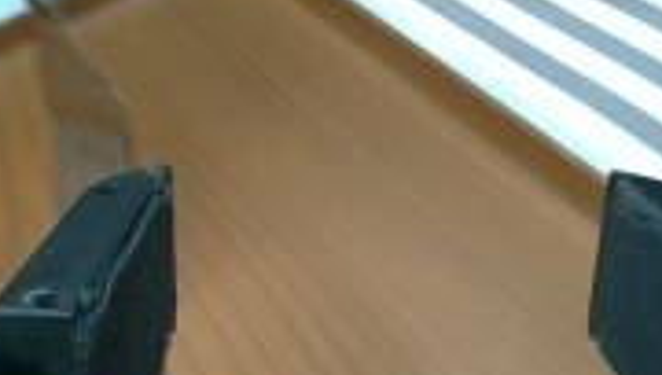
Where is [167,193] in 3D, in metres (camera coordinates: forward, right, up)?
(0.093, -0.019, -0.001)

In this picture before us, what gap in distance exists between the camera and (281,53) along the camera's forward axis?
0.930 feet

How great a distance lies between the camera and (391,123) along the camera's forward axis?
0.253 m

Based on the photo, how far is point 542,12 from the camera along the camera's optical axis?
11.28 inches

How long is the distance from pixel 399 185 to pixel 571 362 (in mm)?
71

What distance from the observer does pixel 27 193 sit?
0.830 ft

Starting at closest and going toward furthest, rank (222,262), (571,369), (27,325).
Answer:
1. (27,325)
2. (571,369)
3. (222,262)

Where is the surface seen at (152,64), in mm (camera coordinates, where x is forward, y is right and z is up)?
(289, -65, 45)

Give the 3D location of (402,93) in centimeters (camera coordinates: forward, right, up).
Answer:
(26.2, 2.3, 3.1)

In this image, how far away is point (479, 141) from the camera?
0.794ft

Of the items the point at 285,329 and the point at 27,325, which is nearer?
the point at 27,325

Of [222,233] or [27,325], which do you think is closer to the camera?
[27,325]

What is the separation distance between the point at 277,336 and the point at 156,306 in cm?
12.2

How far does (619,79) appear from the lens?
259mm

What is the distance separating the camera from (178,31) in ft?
0.988

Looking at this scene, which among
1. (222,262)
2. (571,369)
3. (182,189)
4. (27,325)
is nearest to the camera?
(27,325)

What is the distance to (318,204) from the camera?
0.235 metres

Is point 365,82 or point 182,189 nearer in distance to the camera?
point 182,189

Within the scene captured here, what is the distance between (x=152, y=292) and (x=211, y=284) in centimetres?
13.6

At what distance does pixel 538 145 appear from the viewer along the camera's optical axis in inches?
8.93

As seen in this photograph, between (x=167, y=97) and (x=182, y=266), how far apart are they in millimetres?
75

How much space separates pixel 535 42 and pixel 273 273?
0.126 m
